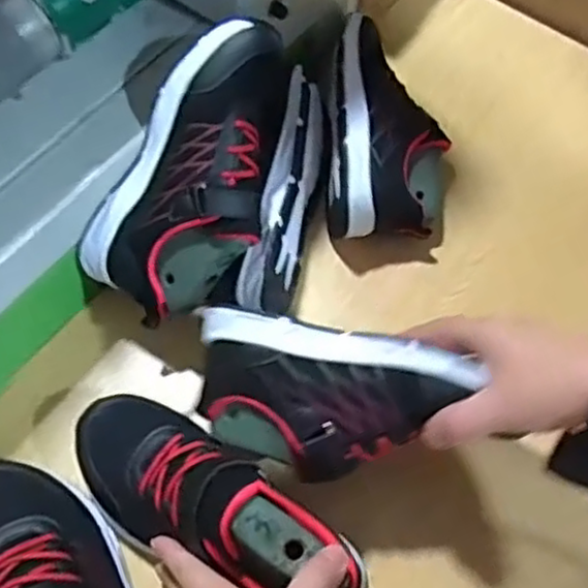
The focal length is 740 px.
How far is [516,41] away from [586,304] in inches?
12.81

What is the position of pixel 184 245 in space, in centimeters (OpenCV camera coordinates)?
(-8.4, -3.8, 57.2)

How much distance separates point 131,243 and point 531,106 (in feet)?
1.456

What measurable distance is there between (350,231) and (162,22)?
24.4cm

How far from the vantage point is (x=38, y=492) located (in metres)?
0.547

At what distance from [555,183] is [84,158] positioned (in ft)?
1.468

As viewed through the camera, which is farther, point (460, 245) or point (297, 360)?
point (460, 245)

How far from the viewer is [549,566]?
553 mm

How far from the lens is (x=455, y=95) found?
0.759 meters

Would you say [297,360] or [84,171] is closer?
[297,360]

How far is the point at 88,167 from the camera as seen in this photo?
0.578 meters

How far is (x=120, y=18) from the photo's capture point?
61.9 centimetres

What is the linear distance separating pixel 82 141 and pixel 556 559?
0.485m

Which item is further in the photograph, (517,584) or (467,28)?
(467,28)

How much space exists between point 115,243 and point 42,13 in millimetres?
176

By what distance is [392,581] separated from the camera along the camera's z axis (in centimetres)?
54.7

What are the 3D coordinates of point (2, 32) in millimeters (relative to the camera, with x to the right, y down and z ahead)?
(-185, -167, 471)

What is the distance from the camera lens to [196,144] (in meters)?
0.552

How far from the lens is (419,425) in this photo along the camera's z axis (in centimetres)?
48.0

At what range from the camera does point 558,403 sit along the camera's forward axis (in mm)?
421

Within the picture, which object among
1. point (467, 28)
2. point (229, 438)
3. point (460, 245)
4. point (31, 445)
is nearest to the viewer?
point (229, 438)

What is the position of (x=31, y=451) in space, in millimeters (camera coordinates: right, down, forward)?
(-207, 124, 600)

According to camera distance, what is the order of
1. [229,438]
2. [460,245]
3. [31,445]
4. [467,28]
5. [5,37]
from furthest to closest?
[467,28], [460,245], [31,445], [229,438], [5,37]
